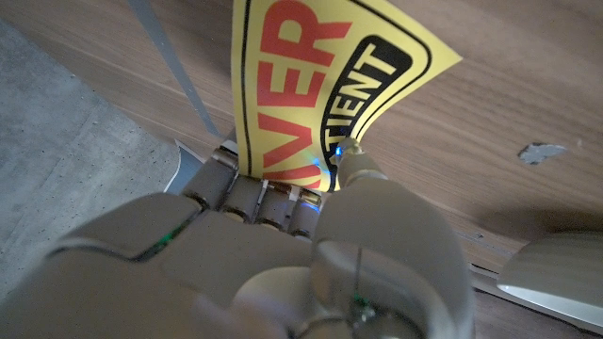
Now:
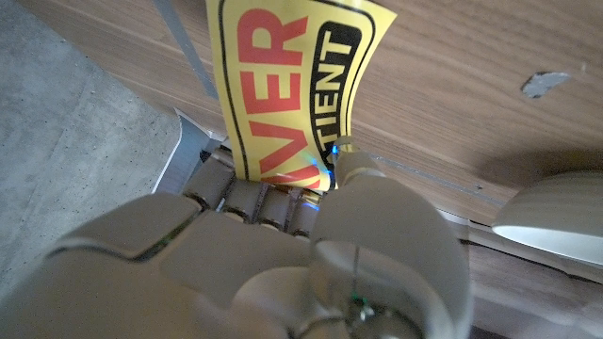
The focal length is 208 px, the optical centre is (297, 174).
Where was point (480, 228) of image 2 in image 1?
[482, 273]
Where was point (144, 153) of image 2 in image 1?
[140, 180]
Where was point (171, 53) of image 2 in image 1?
[174, 94]
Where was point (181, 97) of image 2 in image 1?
[182, 131]
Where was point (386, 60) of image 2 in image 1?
[385, 120]
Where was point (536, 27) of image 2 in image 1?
[529, 106]
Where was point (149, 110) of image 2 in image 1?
[150, 139]
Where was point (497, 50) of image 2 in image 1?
[492, 121]
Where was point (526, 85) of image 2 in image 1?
[522, 152]
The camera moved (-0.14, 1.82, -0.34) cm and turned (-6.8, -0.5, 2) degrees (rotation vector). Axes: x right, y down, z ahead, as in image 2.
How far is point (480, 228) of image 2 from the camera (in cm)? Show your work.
In image 1: (482, 273)
Lens distortion: small, but non-square pixels can throw off triangulation
Depth ≈ 52.6 cm
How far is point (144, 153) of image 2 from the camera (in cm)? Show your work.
In image 1: (140, 180)
Lens distortion: small
Without the rotation = (140, 180) rotated by (6.8, 0.5, -2) degrees = (142, 161)
Disparity in y = 161 − 153 = 8 px, too small to triangulate
Depth ≈ 56.6 cm
